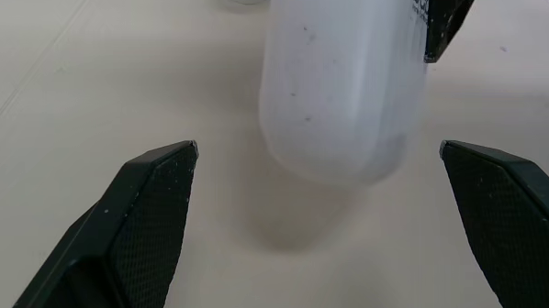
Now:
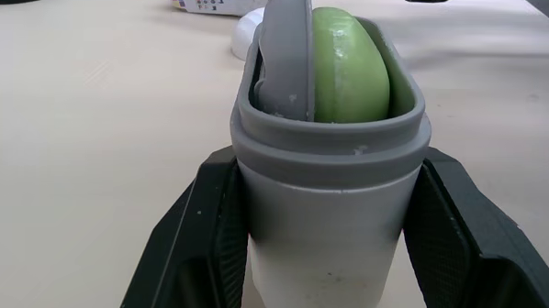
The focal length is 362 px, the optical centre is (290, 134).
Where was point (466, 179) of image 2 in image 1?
on the gripper
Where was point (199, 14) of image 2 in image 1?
out of view
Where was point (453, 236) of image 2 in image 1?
on the gripper
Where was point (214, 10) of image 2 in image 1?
out of view
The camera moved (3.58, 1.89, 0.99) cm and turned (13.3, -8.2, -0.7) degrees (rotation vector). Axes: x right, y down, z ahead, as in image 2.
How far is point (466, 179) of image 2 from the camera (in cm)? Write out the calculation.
In image 1: it moves with the camera, so can't triangulate
Estimated depth ≈ 7.2 cm
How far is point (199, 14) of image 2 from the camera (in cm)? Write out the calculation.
In image 1: out of view, so can't triangulate
Estimated depth ≈ 35.7 cm
